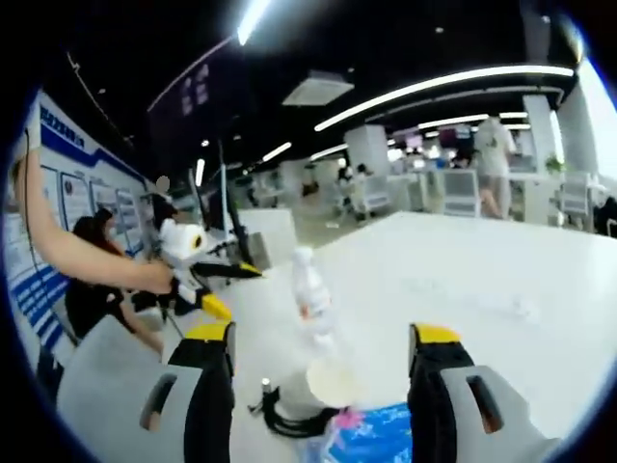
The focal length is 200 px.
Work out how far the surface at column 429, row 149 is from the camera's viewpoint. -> 289.3 cm
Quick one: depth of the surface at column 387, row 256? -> 61.2 cm
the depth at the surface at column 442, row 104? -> 338.9 cm
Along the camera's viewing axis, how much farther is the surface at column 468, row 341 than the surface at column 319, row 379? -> 5.7 cm
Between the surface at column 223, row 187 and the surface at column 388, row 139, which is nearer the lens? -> The surface at column 223, row 187
